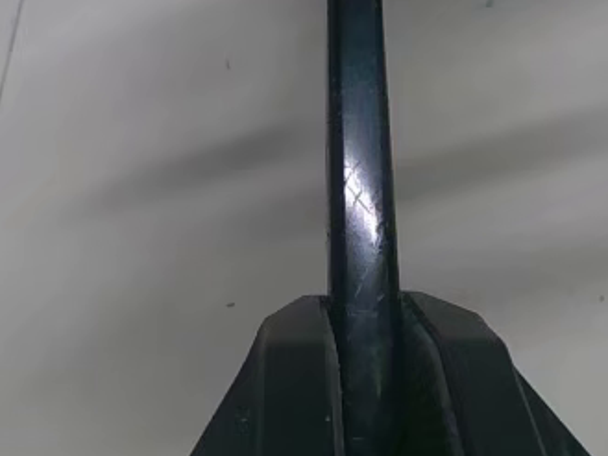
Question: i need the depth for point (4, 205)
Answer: Roughly 263 mm from the viewpoint.

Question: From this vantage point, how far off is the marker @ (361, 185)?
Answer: The camera is 100 mm from the marker @ (361, 185).

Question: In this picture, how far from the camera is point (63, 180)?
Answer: Around 257 mm.

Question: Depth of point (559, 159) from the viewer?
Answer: 183 mm, roughly.

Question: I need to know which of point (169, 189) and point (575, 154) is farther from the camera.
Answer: That's point (169, 189).

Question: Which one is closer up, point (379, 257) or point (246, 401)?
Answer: Point (246, 401) is nearer.

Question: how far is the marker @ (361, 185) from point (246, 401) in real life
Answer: roughly 37 mm

